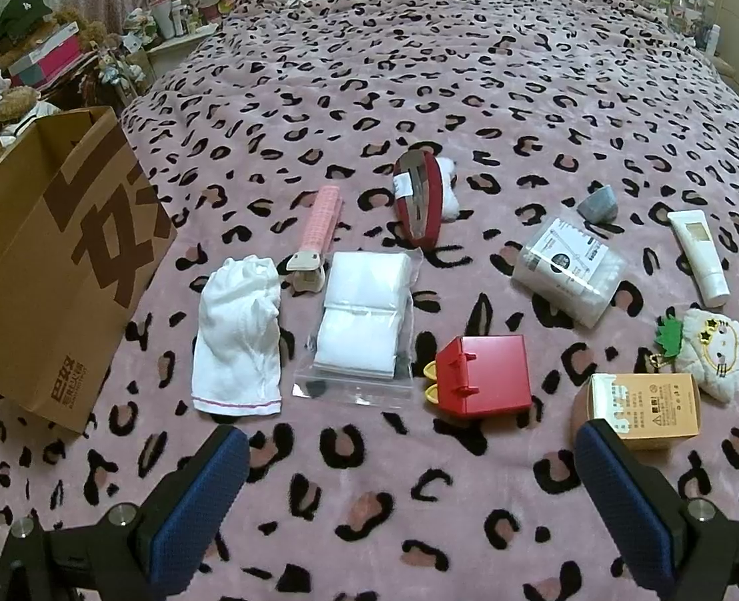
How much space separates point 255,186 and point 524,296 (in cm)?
30.0

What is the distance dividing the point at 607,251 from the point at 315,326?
0.240 metres

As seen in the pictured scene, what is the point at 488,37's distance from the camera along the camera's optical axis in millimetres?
664

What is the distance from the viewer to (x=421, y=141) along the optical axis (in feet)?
1.466

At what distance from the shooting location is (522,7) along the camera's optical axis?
84.2 cm

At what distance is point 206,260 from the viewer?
377 mm

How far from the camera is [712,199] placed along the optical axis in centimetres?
34.2

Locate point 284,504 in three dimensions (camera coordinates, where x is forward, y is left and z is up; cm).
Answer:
(25.0, 6.0, -13.6)

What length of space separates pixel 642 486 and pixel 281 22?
1195mm

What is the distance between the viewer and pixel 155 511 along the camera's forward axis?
71 millimetres

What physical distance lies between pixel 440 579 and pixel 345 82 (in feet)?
2.000

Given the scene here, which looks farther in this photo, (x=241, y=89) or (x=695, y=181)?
(x=241, y=89)

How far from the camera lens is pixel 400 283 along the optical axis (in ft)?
0.977

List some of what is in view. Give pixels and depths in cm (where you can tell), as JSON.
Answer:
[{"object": "paper bag", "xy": [45, 276]}, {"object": "red box", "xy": [484, 376], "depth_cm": 24.9}]

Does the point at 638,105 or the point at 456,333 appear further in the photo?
the point at 638,105

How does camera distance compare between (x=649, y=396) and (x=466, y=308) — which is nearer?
(x=649, y=396)

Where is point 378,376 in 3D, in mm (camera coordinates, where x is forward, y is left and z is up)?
(282, -6, -52)

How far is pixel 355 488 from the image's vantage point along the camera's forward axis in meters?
0.253
